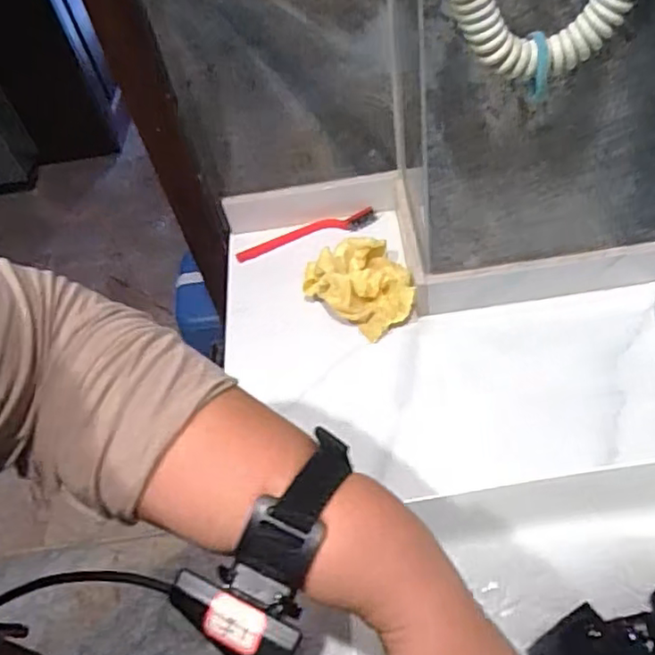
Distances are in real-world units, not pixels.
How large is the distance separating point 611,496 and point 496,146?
307 millimetres

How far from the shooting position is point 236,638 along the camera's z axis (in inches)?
12.19

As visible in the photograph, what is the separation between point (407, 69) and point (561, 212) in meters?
0.206

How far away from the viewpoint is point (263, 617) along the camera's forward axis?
310mm

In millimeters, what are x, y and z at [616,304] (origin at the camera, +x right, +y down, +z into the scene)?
(281, -22, 595)

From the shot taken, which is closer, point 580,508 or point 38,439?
point 38,439

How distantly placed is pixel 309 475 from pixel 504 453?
273 millimetres

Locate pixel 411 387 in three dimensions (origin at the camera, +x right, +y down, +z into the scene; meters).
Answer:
(0.079, 0.055, 0.582)

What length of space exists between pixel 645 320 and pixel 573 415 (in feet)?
0.409

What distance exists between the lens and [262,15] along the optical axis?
21.47 inches

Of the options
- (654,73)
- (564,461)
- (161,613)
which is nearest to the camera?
(654,73)

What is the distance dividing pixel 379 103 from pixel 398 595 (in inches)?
18.88

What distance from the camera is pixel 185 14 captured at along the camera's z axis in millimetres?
552

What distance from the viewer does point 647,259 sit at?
22.99 inches

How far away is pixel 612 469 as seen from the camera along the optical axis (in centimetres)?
50.7

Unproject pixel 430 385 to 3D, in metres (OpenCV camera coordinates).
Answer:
(0.096, 0.053, 0.580)

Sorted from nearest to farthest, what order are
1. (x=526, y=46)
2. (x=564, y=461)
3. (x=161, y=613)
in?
(x=526, y=46)
(x=564, y=461)
(x=161, y=613)

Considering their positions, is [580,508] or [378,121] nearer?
[580,508]

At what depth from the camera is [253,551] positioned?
304 millimetres

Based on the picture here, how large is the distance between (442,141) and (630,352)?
10.55 inches

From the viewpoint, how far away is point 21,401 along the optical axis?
1.019 ft

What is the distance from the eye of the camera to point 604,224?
21.99 inches

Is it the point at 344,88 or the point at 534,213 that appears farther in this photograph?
the point at 344,88
